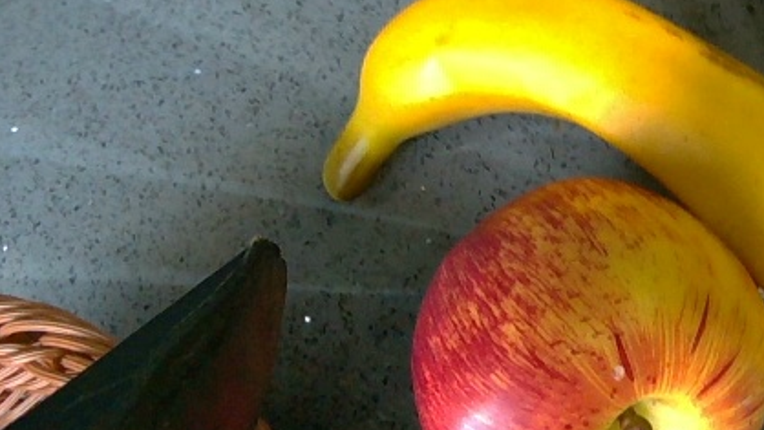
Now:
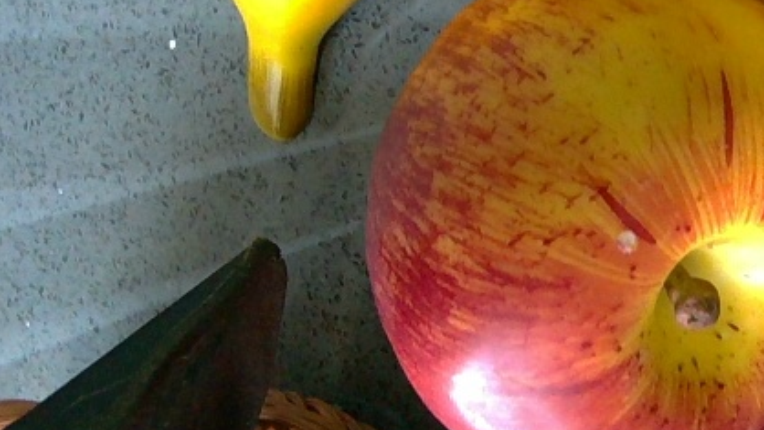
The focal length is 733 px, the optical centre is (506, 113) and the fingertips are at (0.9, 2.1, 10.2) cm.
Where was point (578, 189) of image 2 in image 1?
[603, 328]
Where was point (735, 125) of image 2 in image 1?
[704, 330]
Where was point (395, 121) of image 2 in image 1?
[487, 236]
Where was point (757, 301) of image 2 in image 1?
out of view
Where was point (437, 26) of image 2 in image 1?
[498, 172]
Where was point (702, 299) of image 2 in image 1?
out of view
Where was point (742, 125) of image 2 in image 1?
[709, 332]
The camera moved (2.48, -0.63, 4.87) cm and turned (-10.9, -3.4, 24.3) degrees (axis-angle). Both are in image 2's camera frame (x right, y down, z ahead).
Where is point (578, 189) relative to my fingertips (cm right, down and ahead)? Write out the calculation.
Same point in image 1: (603, 328)
Lens distortion: small
With the camera's turn undone = (603, 328) rotated by (10.9, 3.4, -24.3) degrees = (693, 122)
Parallax in x = 693 - 578 = 115 px
Pixels from centre = 693 - 506 = 187 px
Depth = (focal length * move right - pixels from centre * move ahead) / parallax = (733 * 2.48 - 187 * 4.87) / 115 = (1817.84 - 910.69) / 115 = 907.15 / 115 = 7.9 cm
Right of the camera = (x - centre x) * depth / focal length = (578 - 506) * 7.9 / 733 = 0.8 cm
Down from the camera = (y - centre y) * depth / focal length = (189 - 113) * 7.9 / 733 = 0.8 cm
From the fingertips = (right, down, depth) - fingertips = (0.8, 0.8, 7.9) - (0.9, 2.1, 10.2) = (-0.1, -1.3, -2.3) cm
Between the fingers? no
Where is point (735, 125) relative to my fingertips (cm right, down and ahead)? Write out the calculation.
Same point in image 1: (704, 330)
Lens distortion: small
With the camera's turn undone = (704, 330) rotated by (10.9, 3.4, -24.3) degrees = (788, 84)
Parallax in x = 788 - 735 = 53 px
Pixels from centre = 788 - 506 = 282 px
Depth = (focal length * move right - pixels from centre * move ahead) / parallax = (733 * 2.48 - 282 * 4.87) / 53 = (1817.84 - 1373.34) / 53 = 444.5 / 53 = 8.4 cm
Right of the camera = (x - centre x) * depth / focal length = (735 - 506) * 8.4 / 733 = 2.6 cm
Down from the camera = (y - centre y) * depth / focal length = (125 - 113) * 8.4 / 733 = 0.1 cm
From the fingertips = (right, down, depth) - fingertips = (2.6, 0.1, 8.4) - (0.9, 2.1, 10.2) = (1.7, -2.0, -1.8) cm
Between the fingers? no
